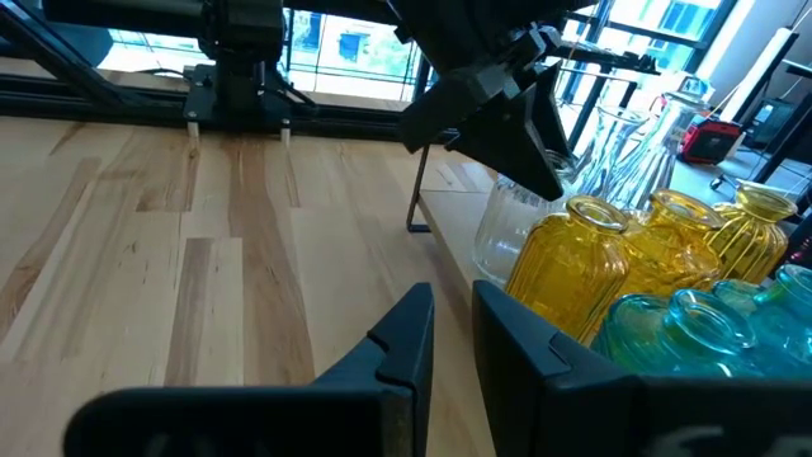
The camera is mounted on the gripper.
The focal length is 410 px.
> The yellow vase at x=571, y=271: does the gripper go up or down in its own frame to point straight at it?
down
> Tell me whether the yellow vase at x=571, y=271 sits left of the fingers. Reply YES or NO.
NO
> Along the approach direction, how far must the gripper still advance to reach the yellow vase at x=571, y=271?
11.4cm
